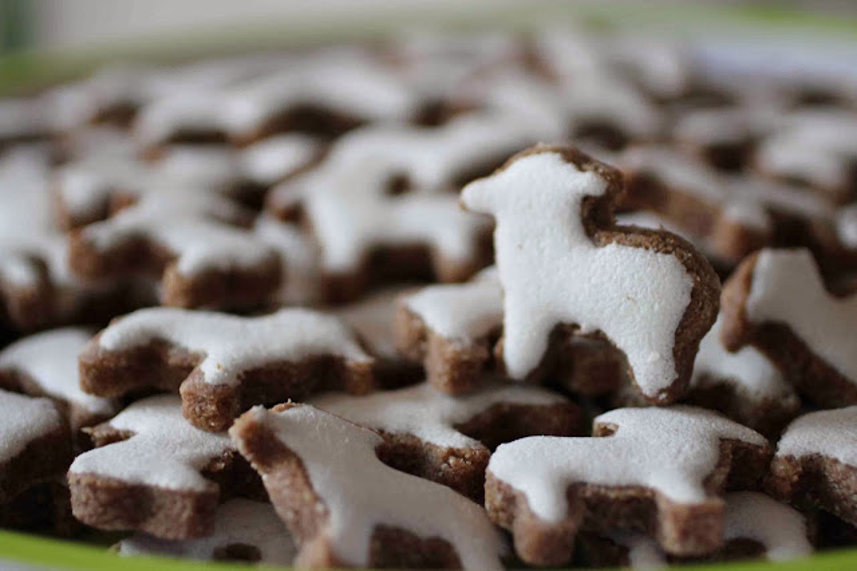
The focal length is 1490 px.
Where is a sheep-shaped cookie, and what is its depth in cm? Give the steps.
Position in the image: (591, 271)
Edges: (486, 177), (690, 365)
Apparent span = √((690 - 486)² + (365 - 177)²) = 277 px
True span ≈ 4.2 cm
Depth = focal length · true span / apparent span = 1490 · 4.2 / 277 = 22.6 cm
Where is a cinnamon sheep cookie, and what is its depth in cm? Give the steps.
Position in the image: (224, 358)
Edges: (79, 361), (371, 358)
Apparent span = √((371 - 79)² + (361 - 358)²) = 292 px
True span ≈ 4.6 cm
Depth = focal length · true span / apparent span = 1490 · 4.6 / 292 = 23.5 cm
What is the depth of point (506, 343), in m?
0.231
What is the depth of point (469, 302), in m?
0.241
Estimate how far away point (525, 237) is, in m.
0.227
